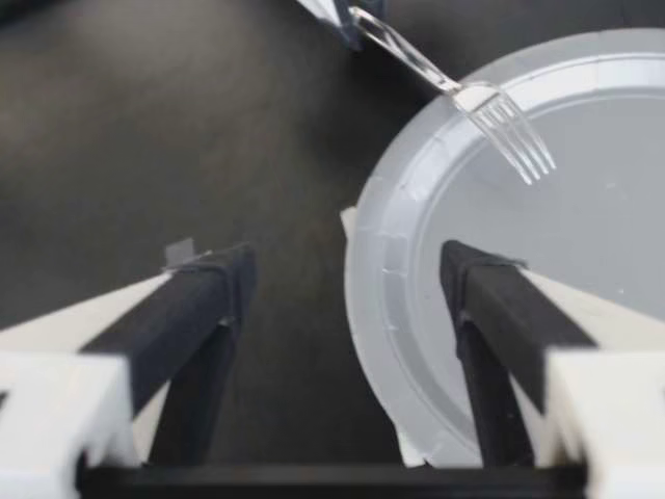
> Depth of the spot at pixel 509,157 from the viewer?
0.353 m
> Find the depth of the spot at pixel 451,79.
0.394 m
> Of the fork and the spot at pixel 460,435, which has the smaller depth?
the spot at pixel 460,435
